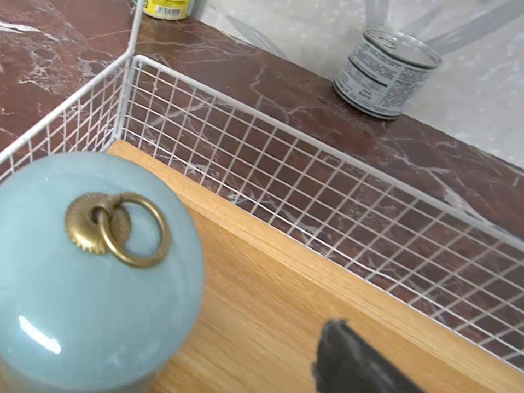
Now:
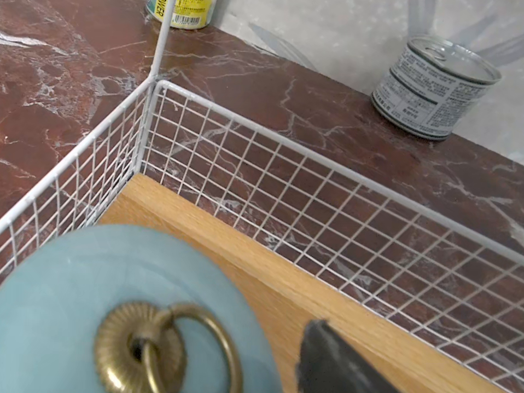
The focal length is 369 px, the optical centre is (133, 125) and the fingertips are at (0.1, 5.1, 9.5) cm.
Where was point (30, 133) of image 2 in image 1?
[25, 106]
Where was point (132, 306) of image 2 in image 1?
[94, 194]
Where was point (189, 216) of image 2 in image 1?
[162, 174]
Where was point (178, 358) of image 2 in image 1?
[124, 224]
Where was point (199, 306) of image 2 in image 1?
[140, 195]
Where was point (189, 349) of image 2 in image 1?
[133, 220]
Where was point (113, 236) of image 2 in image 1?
[83, 158]
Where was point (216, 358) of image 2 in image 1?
[152, 225]
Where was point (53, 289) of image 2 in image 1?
[38, 188]
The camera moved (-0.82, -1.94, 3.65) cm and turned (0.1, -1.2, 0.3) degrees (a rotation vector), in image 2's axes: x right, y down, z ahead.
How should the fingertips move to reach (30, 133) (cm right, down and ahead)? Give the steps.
In image 1: (25, 106)
Lens distortion: small, but non-square pixels can throw off triangulation
Depth ≈ 27.5 cm
Right of the camera = (x − centre x) × depth / focal length = (30 − 133) × 27.5 / 369 = -7.7 cm
Down from the camera = (y − centre y) × depth / focal length = (133 − 125) × 27.5 / 369 = 0.6 cm
From the fingertips = (right, down, depth) − fingertips = (-7.7, 0.6, 27.5) − (0.1, 5.1, 9.5) = (-7.8, -4.5, 18.0) cm
Would closing now pinch that exact spot? no
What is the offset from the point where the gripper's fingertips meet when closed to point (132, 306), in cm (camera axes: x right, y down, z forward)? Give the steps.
In image 1: (94, 194)
Lens distortion: small
Without the rotation = (94, 194) rotated by (-0.1, 1.2, -0.3) degrees = (102, 195)
Shift in y = 195 − 306 = -111 px
Pixels from centre = 195 − 125 = 70 px
Depth = (focal length × move down − pixels from centre × move ahead) / shift = (369 × (-1.94) − 70 × 3.65) / (-111) = (-715.86 − 255.5) / (-111) = -971.36 / (-111) = 8.8 cm
Right of the camera ≈ 0.0 cm
Down from the camera ≈ 4.0 cm
From the fingertips = (right, down, depth) − fingertips = (0.0, 4.0, 8.8) − (0.1, 5.1, 9.5) = (-0.1, -1.1, -0.7) cm
Would closing now pinch that exact spot? maybe
